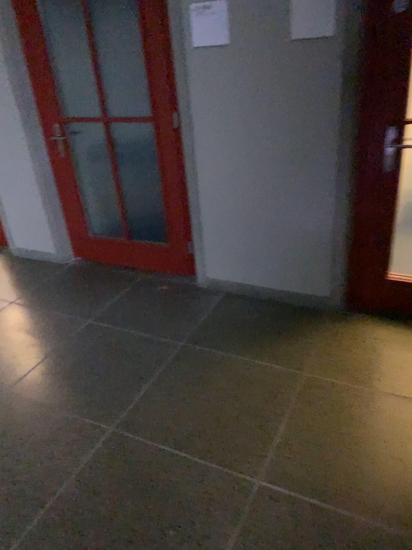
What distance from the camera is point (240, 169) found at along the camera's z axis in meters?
2.70

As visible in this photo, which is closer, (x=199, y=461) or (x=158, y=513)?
(x=158, y=513)

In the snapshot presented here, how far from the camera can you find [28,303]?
126 inches

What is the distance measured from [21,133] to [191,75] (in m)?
1.48

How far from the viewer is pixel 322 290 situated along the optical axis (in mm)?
2836

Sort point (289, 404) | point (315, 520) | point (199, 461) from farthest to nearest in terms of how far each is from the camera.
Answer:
point (289, 404), point (199, 461), point (315, 520)

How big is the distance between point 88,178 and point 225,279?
1.71m

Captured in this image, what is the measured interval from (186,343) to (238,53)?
160 cm

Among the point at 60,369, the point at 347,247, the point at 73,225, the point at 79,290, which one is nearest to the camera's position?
the point at 60,369

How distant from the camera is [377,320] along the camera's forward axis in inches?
107

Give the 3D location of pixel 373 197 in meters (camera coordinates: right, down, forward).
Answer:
(0.91, -0.39, 2.48)

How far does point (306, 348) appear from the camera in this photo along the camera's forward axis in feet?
8.28

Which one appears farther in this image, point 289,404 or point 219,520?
point 289,404

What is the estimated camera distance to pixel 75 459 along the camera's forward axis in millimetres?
1988

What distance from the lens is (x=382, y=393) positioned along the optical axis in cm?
217

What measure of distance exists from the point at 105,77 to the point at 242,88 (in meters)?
1.26

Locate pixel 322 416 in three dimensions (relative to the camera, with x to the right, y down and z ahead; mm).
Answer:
(530, 670, 2076)

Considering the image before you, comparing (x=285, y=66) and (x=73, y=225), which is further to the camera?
(x=73, y=225)

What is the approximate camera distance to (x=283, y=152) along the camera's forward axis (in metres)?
2.54

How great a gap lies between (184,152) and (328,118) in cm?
89

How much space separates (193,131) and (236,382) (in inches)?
57.8

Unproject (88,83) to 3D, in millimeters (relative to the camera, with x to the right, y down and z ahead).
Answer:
(-941, -1487, 3678)

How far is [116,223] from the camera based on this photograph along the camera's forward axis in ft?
13.0
